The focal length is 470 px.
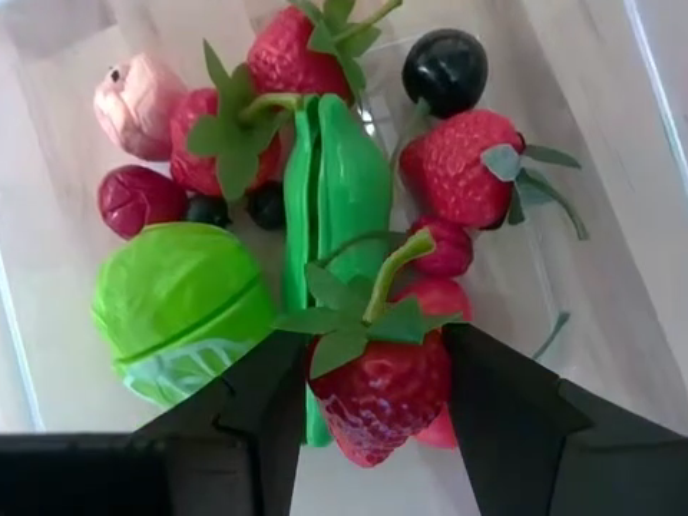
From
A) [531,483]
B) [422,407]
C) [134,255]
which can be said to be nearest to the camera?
[531,483]

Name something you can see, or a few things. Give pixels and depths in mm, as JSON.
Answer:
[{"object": "red strawberry", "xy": [371, 394], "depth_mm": 90}]

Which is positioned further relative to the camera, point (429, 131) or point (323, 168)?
point (429, 131)

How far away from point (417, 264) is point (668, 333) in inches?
3.28

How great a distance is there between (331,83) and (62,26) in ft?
0.33

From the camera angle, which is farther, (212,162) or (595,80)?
(595,80)

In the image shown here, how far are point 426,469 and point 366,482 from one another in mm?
20

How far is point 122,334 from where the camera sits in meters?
0.12

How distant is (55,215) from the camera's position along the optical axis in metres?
0.15

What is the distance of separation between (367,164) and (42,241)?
0.377 feet

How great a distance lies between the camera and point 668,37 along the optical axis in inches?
5.66

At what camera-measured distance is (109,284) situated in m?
0.12

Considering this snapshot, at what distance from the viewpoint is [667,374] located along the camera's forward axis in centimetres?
14.2

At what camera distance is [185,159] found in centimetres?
12.8

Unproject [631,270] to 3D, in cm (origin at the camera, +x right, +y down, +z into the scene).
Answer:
(8.9, 0.4, 14.3)

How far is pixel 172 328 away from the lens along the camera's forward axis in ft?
0.37

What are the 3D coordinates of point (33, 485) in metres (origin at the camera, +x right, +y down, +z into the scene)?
(-0.024, 0.018, 0.035)

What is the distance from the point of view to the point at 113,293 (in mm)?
116
